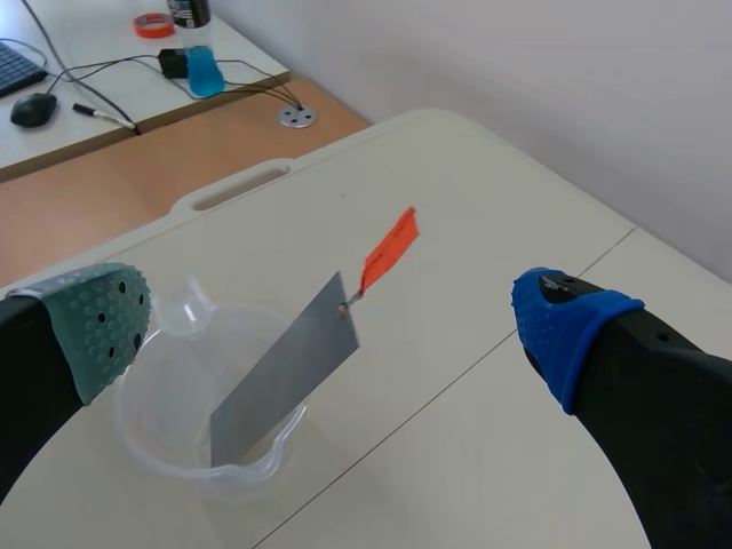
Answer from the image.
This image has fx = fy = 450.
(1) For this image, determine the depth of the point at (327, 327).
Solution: 0.210 metres
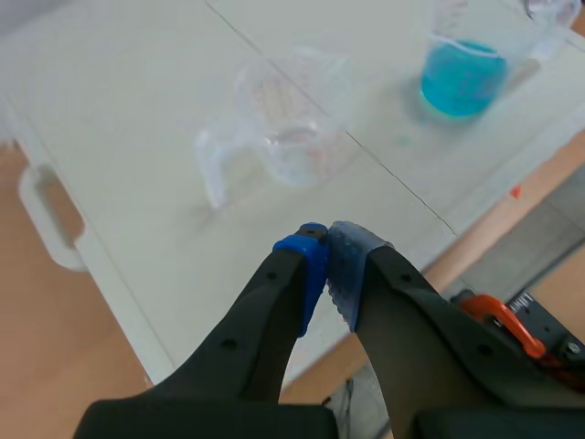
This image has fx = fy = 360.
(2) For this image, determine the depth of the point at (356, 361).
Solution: 0.487 metres
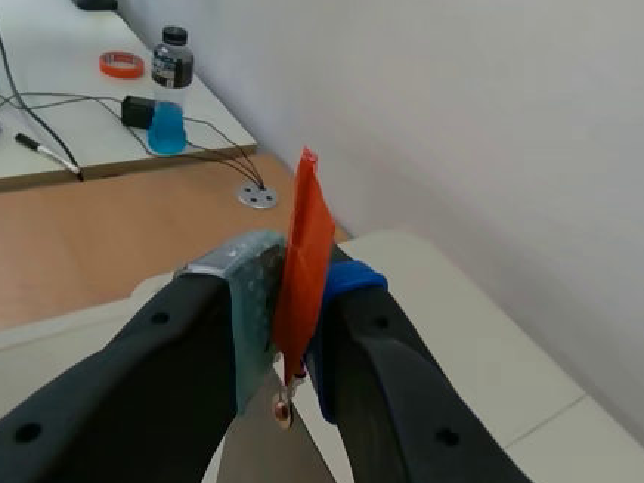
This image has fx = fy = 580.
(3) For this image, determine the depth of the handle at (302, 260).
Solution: 0.105 metres
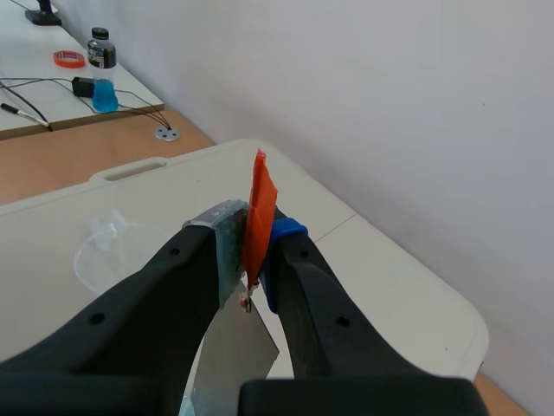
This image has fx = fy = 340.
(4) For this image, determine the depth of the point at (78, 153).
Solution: 0.855 metres
